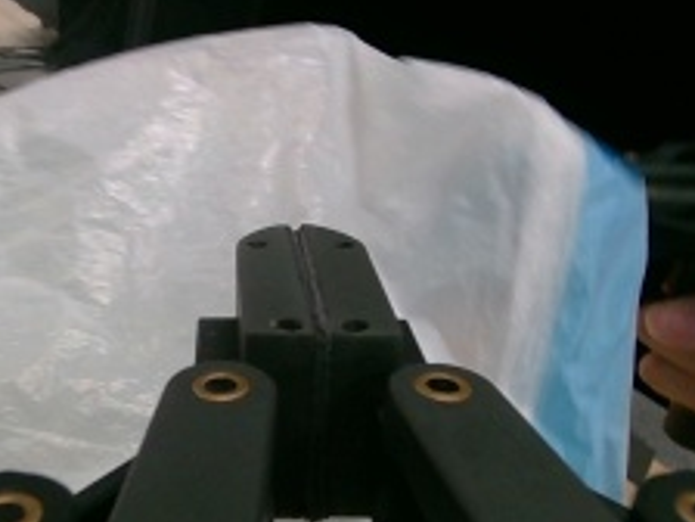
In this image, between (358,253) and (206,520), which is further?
(358,253)

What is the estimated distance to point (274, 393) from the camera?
0.245ft

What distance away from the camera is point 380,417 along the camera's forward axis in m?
0.080

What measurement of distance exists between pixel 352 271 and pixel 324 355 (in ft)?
0.071

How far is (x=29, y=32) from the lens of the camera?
2.046 meters

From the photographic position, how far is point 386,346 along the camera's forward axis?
8.6cm

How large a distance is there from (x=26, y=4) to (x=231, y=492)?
2.143 meters

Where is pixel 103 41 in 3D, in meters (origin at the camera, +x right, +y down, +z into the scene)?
(-0.659, -0.592, 1.783)

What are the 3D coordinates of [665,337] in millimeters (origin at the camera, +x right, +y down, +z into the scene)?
(102, 25, 232)

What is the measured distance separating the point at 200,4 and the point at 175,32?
0.085 m

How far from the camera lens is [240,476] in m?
0.061

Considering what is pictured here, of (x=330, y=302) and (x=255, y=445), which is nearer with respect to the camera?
(x=255, y=445)

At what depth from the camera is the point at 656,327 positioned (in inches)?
9.16

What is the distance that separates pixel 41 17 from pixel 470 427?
6.716 feet

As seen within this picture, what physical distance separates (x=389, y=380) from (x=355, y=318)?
0.043ft

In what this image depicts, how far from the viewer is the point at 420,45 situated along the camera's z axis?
1.329m

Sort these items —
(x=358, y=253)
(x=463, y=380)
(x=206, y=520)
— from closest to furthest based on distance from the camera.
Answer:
(x=206, y=520) → (x=463, y=380) → (x=358, y=253)

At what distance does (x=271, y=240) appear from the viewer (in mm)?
117

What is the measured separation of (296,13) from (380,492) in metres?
1.525

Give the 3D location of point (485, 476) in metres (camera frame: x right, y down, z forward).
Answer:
(0.013, 0.020, 0.063)

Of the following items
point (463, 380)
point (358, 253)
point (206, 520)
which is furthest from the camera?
point (358, 253)

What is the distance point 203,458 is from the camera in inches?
2.45

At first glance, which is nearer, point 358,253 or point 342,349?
point 342,349
